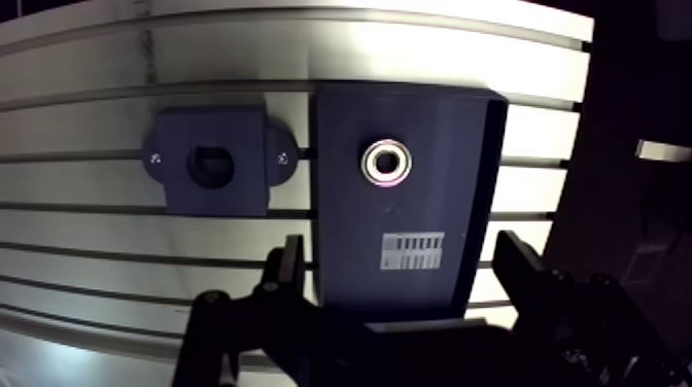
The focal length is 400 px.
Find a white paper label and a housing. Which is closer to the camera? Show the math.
White paper label: pixel (412, 251), depth ≈ 31.5 cm
Housing: pixel (243, 190), depth ≈ 26.8 cm
Comparison: 26.8 < 31.5
Answer: housing
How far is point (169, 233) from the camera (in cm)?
31.3
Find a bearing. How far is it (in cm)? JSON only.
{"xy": [388, 161], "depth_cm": 27.7}
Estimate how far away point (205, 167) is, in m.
0.28
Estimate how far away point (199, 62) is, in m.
0.25
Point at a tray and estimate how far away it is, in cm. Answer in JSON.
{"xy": [350, 237], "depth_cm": 30.8}
